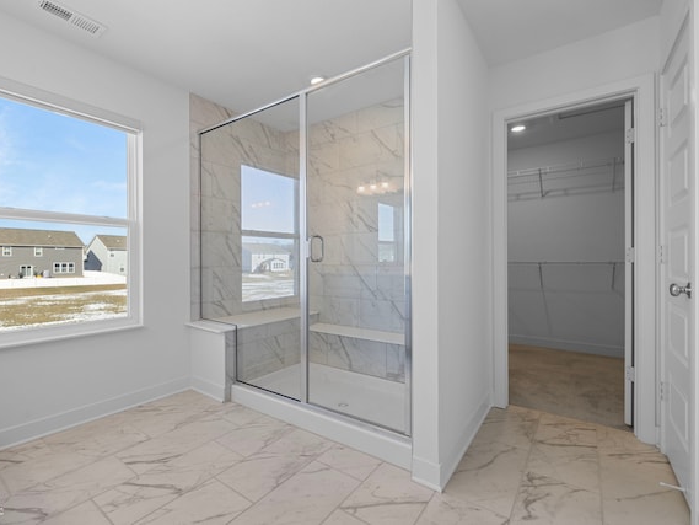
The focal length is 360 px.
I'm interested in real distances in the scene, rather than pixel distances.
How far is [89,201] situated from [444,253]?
2.56 m

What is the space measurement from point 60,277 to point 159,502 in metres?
1.73

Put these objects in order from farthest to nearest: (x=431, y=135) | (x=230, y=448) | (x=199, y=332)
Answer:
1. (x=199, y=332)
2. (x=230, y=448)
3. (x=431, y=135)

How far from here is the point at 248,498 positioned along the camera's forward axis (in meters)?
1.70

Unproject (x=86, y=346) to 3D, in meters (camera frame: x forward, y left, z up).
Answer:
(2.51, 1.89, -0.60)

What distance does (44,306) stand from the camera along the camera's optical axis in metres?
2.40

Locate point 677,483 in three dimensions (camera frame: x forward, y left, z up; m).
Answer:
(1.81, -1.62, -1.09)

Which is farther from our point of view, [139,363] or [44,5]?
[139,363]

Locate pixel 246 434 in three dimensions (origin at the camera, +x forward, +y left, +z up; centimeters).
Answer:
(234, 68, -113)

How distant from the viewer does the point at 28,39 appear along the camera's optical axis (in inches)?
87.6

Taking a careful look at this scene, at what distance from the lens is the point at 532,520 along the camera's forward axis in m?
1.56

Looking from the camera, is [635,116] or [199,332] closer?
[635,116]

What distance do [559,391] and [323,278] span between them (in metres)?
2.25

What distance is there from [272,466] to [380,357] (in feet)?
3.10

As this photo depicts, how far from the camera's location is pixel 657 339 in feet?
7.14

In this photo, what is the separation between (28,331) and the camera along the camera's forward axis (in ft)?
7.59

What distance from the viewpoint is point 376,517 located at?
1577mm

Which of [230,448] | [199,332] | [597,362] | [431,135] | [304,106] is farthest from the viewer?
[597,362]

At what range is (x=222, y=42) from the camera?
97.0 inches

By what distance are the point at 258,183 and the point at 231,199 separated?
0.34m

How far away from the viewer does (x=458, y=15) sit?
205cm

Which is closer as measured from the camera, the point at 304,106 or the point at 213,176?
the point at 304,106

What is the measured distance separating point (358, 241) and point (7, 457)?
8.12 feet
